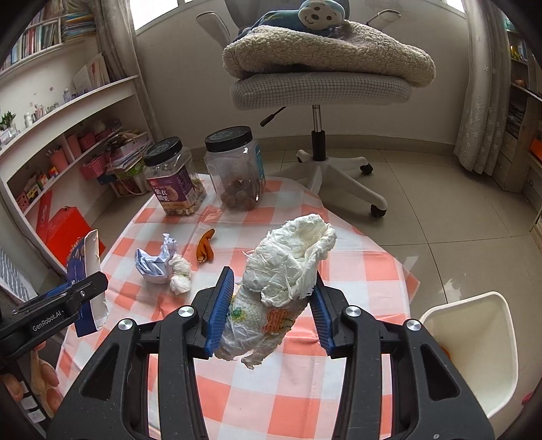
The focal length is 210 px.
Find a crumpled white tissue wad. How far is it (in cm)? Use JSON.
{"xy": [288, 267], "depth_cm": 9.2}
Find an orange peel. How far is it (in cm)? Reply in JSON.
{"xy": [206, 245], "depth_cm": 35.4}
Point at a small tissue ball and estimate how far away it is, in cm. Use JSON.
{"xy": [179, 274], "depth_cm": 30.5}
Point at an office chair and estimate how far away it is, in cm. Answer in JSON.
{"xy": [318, 88], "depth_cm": 35.2}
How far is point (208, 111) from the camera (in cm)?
111.8
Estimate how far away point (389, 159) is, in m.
1.018
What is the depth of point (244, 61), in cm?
35.8
